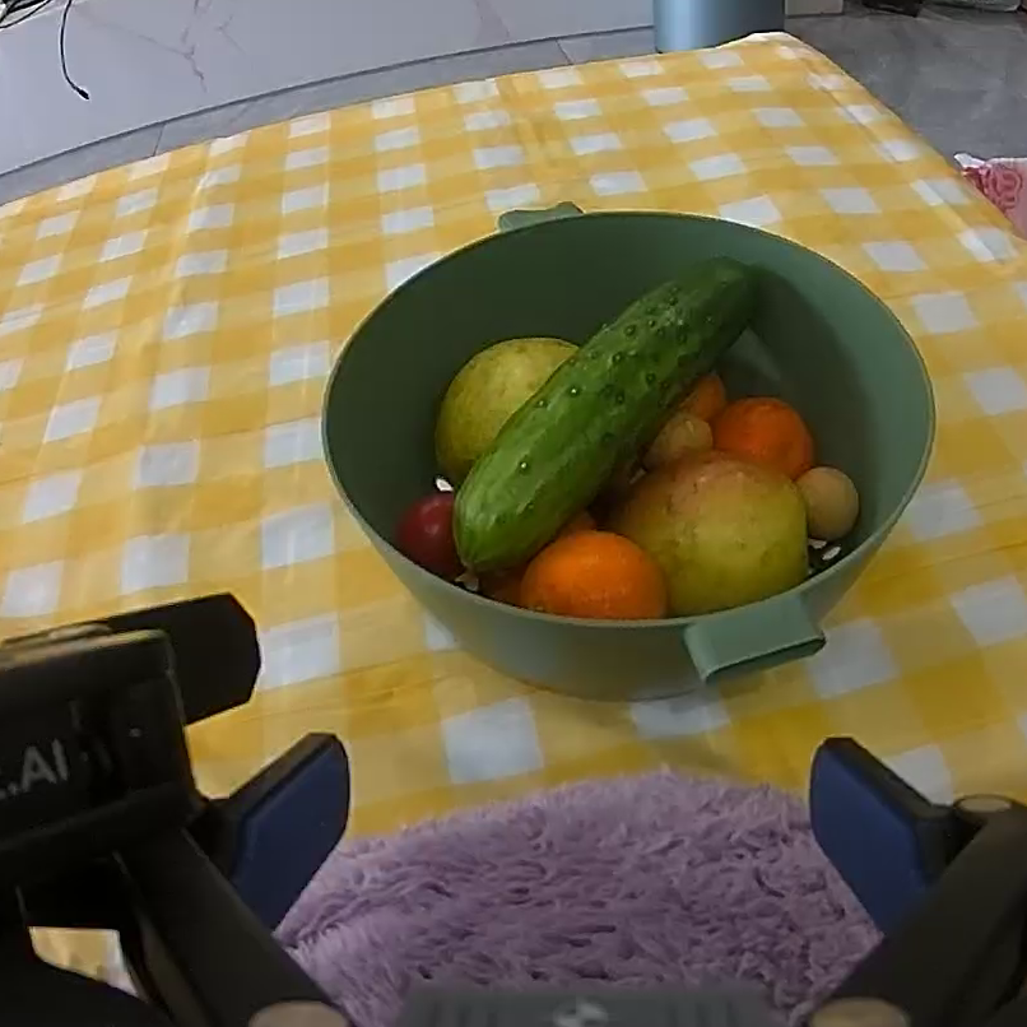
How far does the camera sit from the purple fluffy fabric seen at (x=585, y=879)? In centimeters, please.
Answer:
18.4
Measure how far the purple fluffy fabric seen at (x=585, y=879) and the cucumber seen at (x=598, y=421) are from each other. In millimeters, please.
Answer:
144
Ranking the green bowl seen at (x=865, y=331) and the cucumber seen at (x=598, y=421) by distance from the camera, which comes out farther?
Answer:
green bowl
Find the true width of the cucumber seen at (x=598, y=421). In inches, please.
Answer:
1.5
